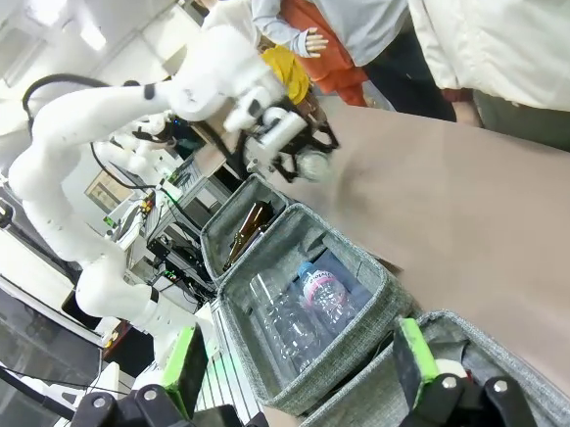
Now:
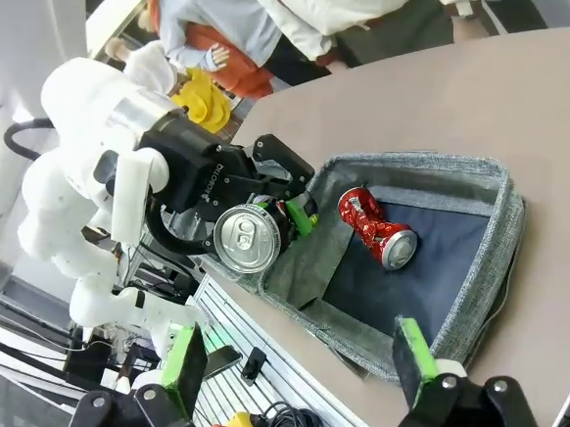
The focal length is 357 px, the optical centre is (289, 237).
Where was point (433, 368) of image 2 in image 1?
on the gripper
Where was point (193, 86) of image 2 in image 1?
[274, 54]
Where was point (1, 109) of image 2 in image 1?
[69, 23]
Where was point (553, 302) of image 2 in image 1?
out of view
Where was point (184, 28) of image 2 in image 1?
out of view
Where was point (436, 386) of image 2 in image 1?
on the gripper
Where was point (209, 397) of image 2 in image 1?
out of view
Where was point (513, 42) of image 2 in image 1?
out of view
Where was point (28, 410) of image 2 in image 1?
[19, 330]
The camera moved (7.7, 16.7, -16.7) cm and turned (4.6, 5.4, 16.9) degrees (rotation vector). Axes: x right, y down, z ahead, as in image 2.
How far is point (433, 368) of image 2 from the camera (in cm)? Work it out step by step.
In image 1: it moves with the camera, so can't triangulate
Depth ≈ 10.1 cm
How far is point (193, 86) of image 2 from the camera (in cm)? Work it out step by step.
In image 1: (274, 54)
Lens distortion: too large to triangulate
Depth ≈ 243.0 cm
